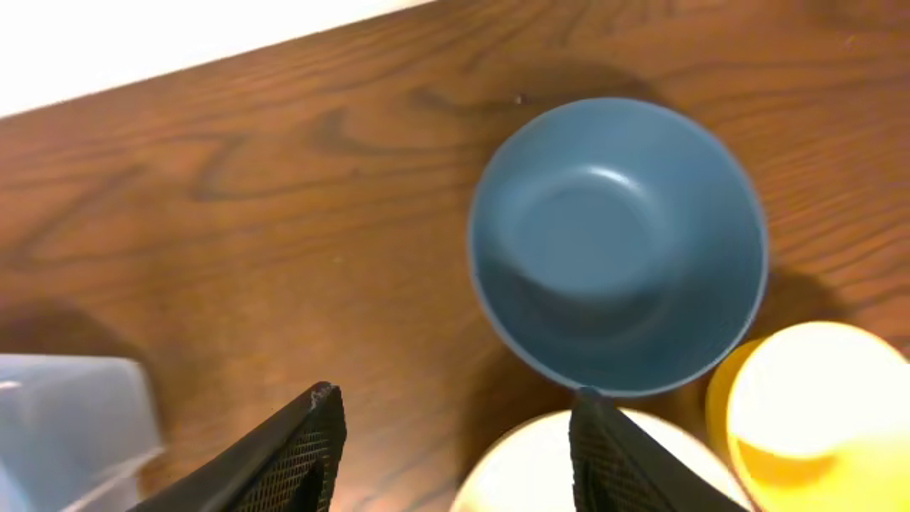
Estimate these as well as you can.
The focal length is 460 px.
Along the tool axis, the yellow round dish at pixel <825, 413> sits beyond the tool tip by 16 cm.
In the photo, the yellow round dish at pixel <825, 413> is found to the right of the gripper.
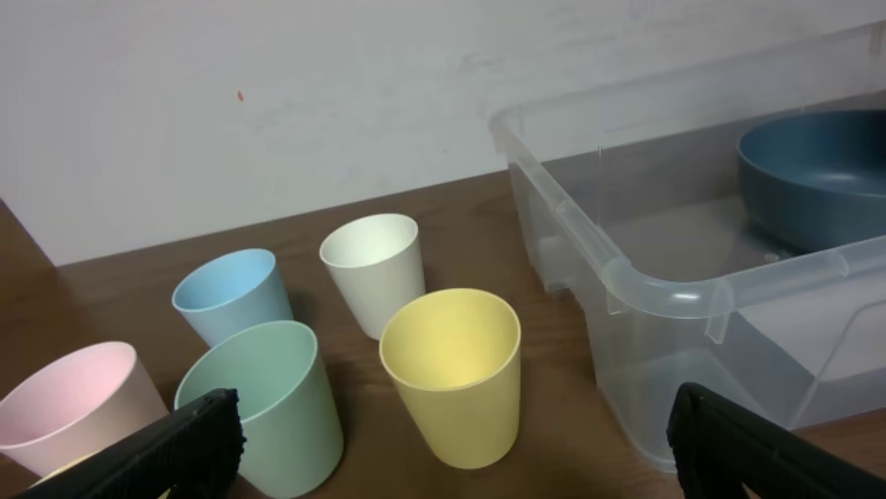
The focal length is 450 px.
Along the tool axis, the cups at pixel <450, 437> sit beyond the tool tip by 10 cm.
